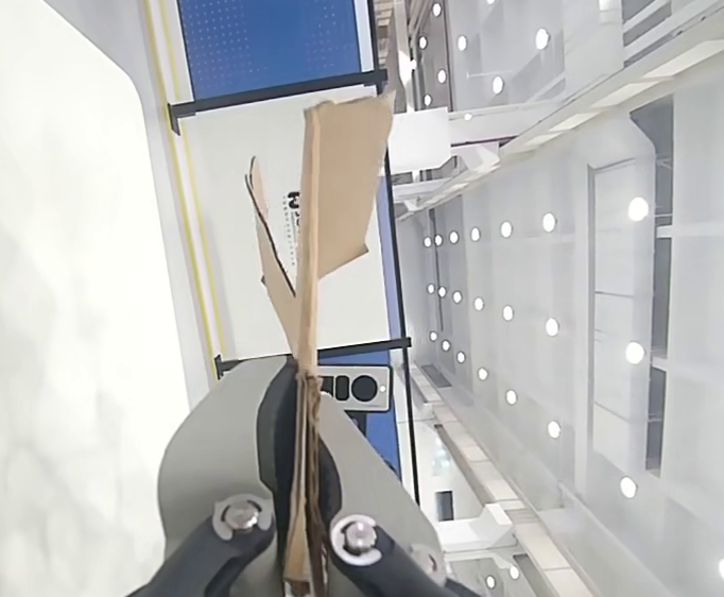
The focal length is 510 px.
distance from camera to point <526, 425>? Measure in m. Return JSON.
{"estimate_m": 6.816}
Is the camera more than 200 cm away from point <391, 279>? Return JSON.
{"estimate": true}
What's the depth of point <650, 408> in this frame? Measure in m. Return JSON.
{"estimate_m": 5.020}
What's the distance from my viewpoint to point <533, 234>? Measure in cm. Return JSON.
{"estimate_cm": 653.7}
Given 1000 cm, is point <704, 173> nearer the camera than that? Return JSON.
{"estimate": true}
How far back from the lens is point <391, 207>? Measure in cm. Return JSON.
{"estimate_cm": 303.3}
